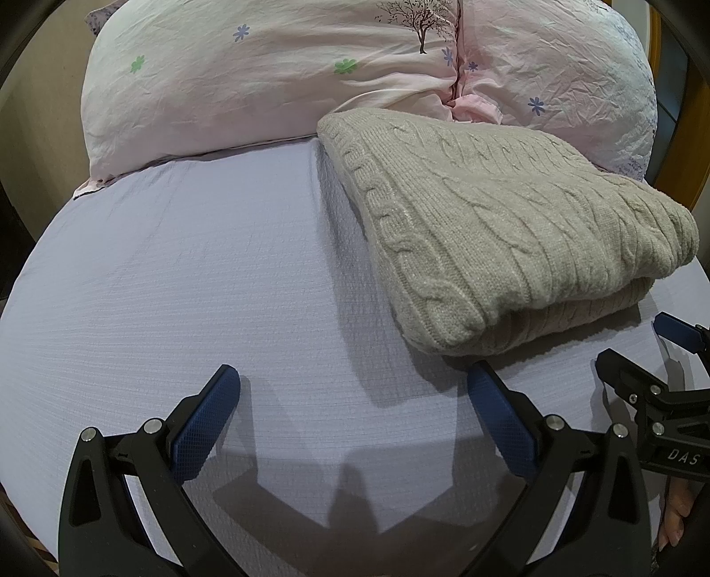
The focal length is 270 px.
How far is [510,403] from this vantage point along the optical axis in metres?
0.075

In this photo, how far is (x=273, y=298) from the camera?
14.9 cm

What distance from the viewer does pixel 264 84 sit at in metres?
0.200

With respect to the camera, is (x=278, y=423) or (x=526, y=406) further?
(x=278, y=423)

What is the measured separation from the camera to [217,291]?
0.499 feet

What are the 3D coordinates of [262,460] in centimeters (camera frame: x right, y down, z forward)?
(-3.8, 7.4, 9.9)

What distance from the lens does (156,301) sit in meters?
0.148

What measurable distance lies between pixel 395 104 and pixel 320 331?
23.9 cm

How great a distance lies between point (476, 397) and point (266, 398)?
3.73 inches

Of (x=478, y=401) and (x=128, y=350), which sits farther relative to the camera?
(x=128, y=350)

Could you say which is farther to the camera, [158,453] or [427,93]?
[427,93]

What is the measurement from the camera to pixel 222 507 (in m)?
0.082

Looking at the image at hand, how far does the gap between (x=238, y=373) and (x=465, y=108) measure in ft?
1.122

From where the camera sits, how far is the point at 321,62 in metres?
0.196

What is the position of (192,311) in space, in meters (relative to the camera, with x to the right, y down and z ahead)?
(-0.094, 0.012, 0.144)

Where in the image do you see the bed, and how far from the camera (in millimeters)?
[178, 275], 159 millimeters

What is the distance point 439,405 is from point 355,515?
62 millimetres

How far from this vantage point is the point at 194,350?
130 millimetres
